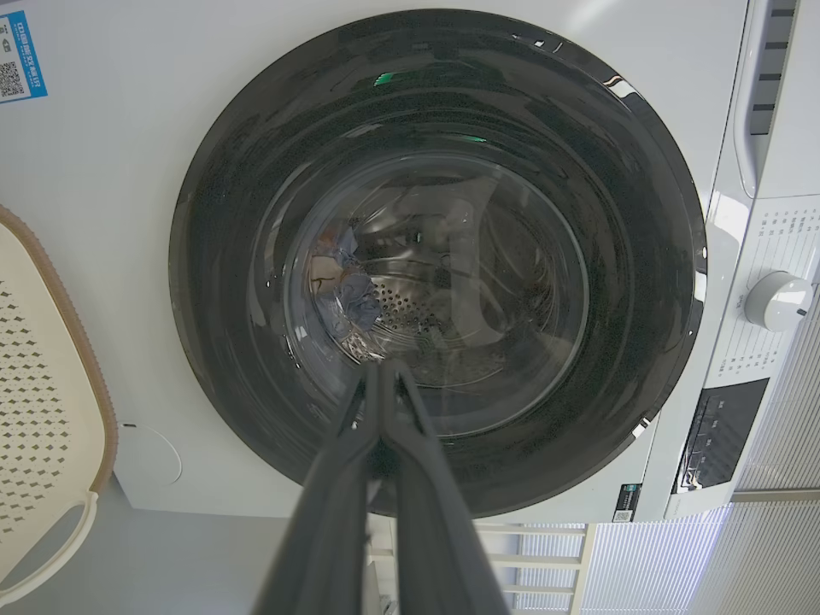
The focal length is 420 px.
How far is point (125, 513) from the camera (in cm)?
57.8
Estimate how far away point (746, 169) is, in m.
0.308
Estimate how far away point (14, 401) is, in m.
0.387
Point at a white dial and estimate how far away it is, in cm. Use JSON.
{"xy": [777, 300], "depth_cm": 33.9}
